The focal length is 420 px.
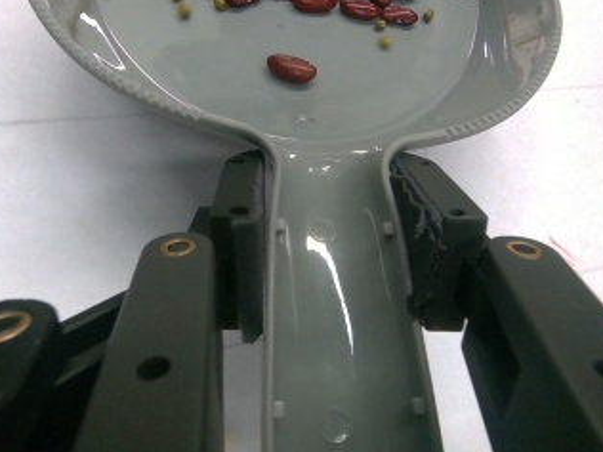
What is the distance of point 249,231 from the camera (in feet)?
0.259

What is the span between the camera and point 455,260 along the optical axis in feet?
0.261

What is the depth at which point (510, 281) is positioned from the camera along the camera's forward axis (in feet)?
0.226

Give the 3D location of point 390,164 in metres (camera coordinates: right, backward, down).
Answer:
(0.022, -0.101, -0.015)

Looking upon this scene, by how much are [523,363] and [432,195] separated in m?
0.036

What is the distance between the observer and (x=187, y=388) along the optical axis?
0.049m

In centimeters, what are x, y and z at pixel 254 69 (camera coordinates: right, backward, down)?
(-1.6, -14.4, -5.5)

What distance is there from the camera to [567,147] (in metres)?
0.187

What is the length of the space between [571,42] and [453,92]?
13.6 centimetres

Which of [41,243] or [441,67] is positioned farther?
[441,67]

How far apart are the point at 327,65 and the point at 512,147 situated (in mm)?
92

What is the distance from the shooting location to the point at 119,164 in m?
0.146

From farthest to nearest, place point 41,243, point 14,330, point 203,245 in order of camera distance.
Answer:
1. point 41,243
2. point 203,245
3. point 14,330

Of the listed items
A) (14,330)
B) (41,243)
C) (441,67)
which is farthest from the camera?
(441,67)

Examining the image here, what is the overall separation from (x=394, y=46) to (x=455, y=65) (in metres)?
0.025

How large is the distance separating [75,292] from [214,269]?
0.074 m

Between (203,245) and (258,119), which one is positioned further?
(258,119)

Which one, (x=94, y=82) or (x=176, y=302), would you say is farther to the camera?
(x=94, y=82)

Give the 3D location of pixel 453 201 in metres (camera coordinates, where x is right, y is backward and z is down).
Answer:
(0.030, -0.082, -0.005)

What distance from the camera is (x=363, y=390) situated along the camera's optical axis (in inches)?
3.06

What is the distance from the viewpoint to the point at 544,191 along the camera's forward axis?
173 mm

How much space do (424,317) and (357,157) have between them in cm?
4.3

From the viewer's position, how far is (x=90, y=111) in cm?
15.4
